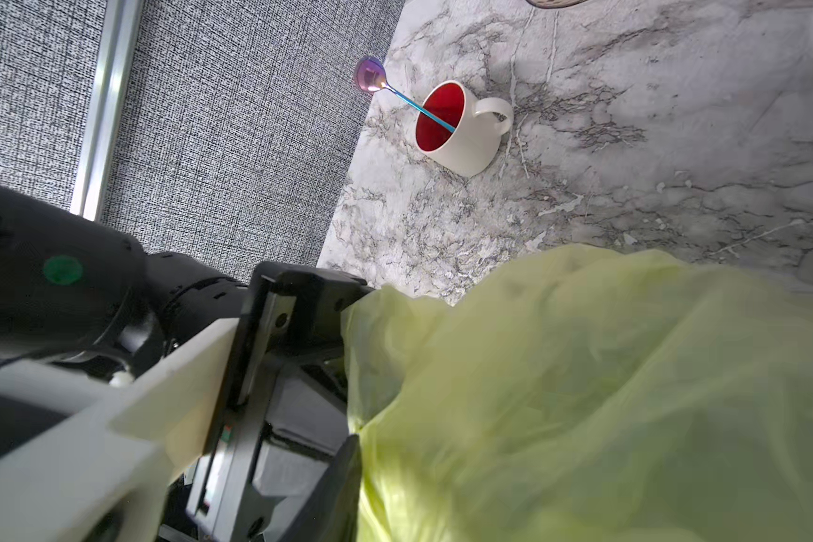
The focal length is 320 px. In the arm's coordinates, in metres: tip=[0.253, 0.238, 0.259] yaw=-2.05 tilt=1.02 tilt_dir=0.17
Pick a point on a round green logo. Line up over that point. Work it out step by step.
Round green logo: pixel (64, 269)
Spot straight below the gripper: (634, 404)
Gap right in the image ≈ -0.101 m
Gap up in the image ≈ 0.055 m
Image right, in the arm's axes = (cos(yaw), sin(yaw)) = (cos(-2.05), sin(-2.05)) = (-0.461, -0.887)
Image up, in the arm's axes = (-sin(yaw), cos(yaw)) = (0.887, -0.461)
Move = gap right * image right + gap up * image up = -0.101 * (-0.461, -0.887) + 0.055 * (0.887, -0.461) = (0.095, 0.064) m
Goal = tip + move = (0.253, 0.238) + (0.095, 0.064) = (0.348, 0.302) m
Length of the move = sqrt(0.095^2 + 0.064^2) = 0.115 m
Lined up already (within 0.02 m)? 0.115 >= 0.02, so no
